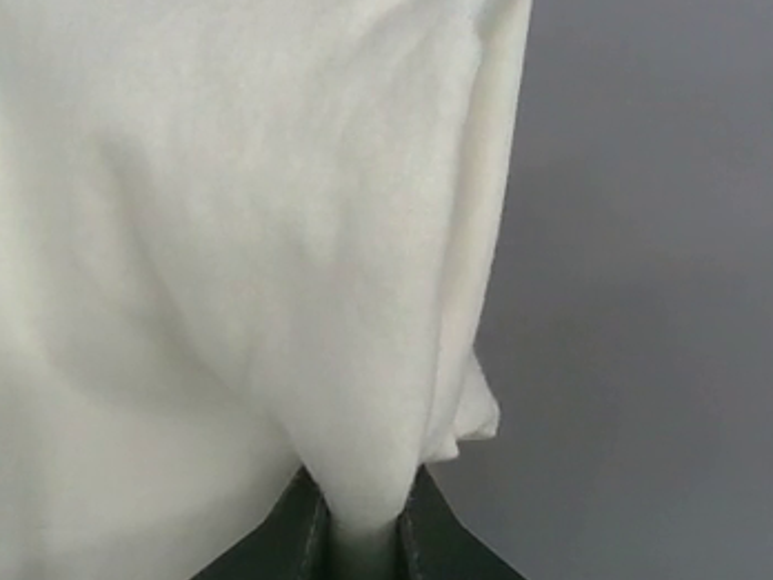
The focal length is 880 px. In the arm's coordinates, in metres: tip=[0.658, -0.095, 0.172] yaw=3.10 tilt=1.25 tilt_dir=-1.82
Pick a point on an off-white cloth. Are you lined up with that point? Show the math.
Off-white cloth: at (63, 238)
Going straight down, the gripper lands at: (363, 473)
Error right in the image ≈ -0.048 m
Error up in the image ≈ 0.044 m
Image right, in the arm's axes = (cos(yaw), sin(yaw)) = (cos(3.10), sin(3.10)) = (-0.999, 0.042)
Image up, in the arm's axes = (-sin(yaw), cos(yaw)) = (-0.042, -0.999)
Move = error right × image right + error up × image up = -0.048 × (-0.999, 0.042) + 0.044 × (-0.042, -0.999) = (0.046, -0.046) m
Goal = tip + move = (0.658, -0.095) + (0.046, -0.046) = (0.704, -0.141) m
Length of the move = √(0.046² + (-0.046)²) = 0.065 m
Lined up (within 0.02 m)? 0.065 ≥ 0.02, so no
